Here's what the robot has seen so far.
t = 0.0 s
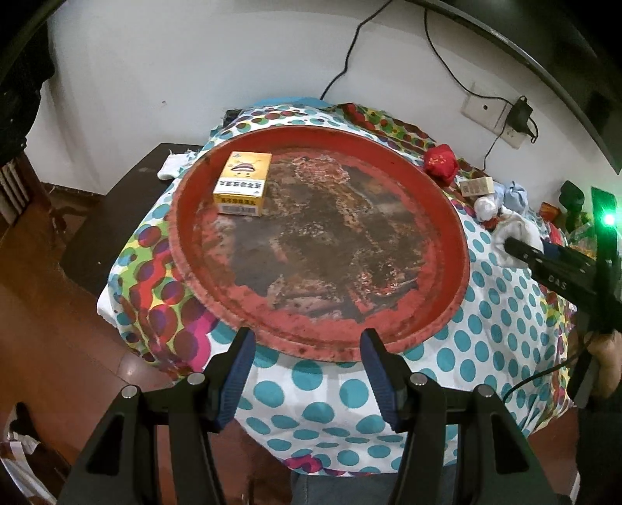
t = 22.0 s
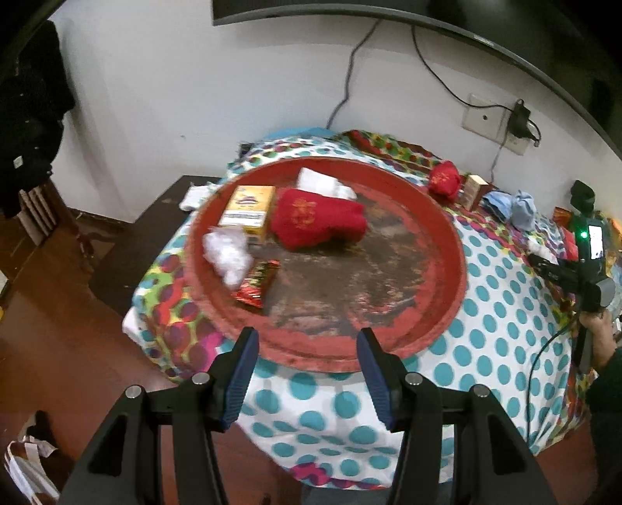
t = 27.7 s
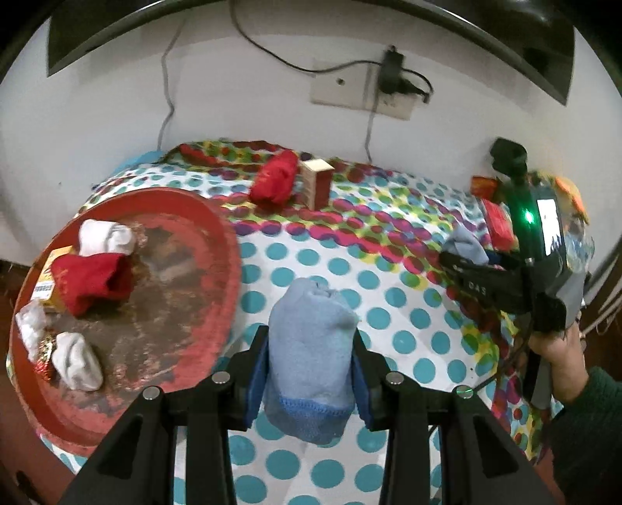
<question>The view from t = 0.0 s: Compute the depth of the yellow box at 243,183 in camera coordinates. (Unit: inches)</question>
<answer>9.1 inches</answer>
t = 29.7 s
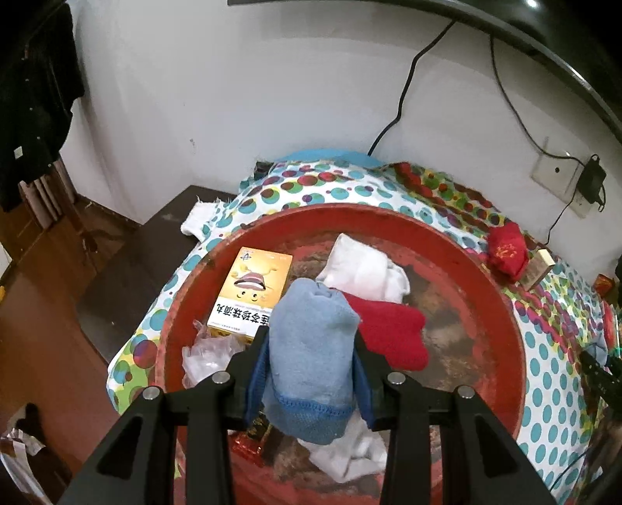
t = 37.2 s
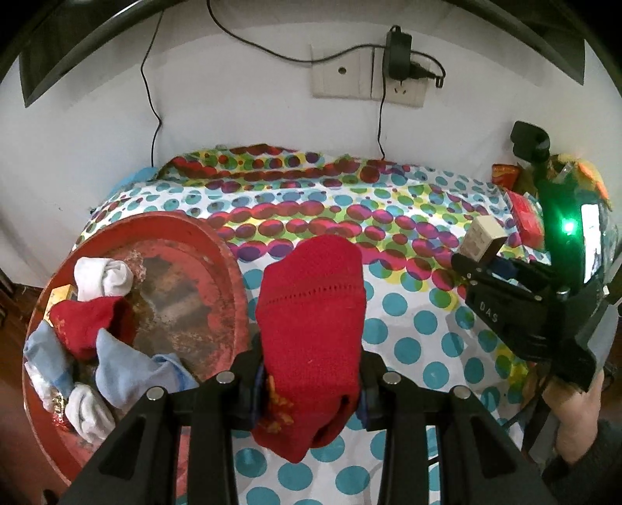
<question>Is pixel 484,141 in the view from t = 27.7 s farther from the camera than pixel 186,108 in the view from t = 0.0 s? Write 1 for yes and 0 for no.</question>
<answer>0</answer>
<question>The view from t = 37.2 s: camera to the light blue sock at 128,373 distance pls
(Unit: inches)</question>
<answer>4.4 inches</answer>
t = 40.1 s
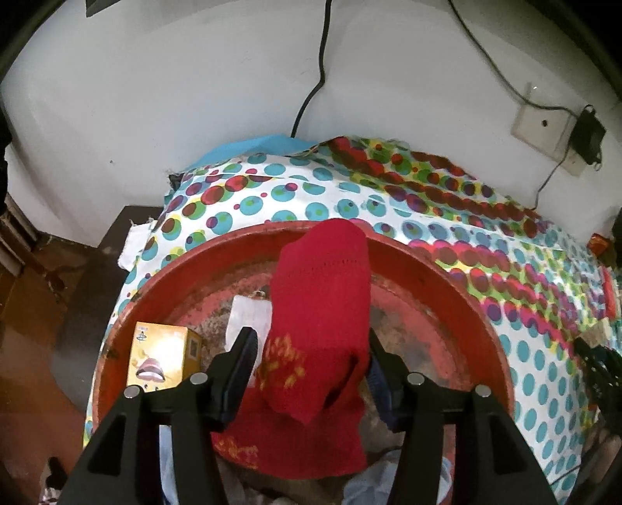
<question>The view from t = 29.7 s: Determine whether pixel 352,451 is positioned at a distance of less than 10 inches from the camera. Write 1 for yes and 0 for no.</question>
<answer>1</answer>
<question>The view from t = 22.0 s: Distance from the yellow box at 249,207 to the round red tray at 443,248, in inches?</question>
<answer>10.0 inches</answer>
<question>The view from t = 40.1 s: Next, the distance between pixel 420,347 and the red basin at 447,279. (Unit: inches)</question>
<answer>2.3 inches</answer>
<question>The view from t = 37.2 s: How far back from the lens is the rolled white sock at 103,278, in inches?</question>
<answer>7.1 inches</answer>
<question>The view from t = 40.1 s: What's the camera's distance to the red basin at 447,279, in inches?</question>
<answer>6.5 inches</answer>
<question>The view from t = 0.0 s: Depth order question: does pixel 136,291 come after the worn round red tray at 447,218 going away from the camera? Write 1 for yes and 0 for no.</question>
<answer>0</answer>
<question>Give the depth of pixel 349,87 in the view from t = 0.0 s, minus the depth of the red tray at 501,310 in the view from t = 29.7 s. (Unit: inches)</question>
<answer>7.6 inches</answer>
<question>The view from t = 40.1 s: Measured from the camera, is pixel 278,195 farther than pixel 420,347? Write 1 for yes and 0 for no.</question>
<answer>1</answer>
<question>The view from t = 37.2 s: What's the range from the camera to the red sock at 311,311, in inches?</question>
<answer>3.2 inches</answer>
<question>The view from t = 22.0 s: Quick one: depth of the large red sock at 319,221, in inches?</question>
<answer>9.6 inches</answer>
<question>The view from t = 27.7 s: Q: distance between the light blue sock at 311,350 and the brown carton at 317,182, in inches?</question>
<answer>9.1 inches</answer>
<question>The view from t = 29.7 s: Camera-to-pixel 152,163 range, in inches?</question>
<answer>25.0 inches</answer>
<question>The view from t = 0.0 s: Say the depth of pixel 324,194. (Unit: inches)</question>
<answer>11.2 inches</answer>
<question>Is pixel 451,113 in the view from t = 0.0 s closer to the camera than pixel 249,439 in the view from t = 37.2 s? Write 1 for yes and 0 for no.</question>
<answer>0</answer>
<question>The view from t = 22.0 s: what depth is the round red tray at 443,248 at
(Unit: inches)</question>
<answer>10.7 inches</answer>
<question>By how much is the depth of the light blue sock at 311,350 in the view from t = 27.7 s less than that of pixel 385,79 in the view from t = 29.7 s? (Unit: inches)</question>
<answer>7.0 inches</answer>
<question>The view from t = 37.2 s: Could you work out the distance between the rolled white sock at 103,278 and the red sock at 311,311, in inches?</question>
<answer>9.2 inches</answer>
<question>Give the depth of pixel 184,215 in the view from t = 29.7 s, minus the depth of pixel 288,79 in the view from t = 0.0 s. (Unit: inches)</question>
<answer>5.4 inches</answer>
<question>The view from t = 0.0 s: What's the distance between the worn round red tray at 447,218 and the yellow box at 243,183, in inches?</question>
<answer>9.8 inches</answer>
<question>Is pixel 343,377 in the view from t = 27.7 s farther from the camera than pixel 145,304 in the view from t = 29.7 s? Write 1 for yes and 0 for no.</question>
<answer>0</answer>
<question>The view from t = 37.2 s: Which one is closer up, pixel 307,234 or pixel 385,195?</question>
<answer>pixel 307,234</answer>
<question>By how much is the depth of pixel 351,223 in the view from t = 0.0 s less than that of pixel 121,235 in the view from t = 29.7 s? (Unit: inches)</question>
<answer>30.4 inches</answer>
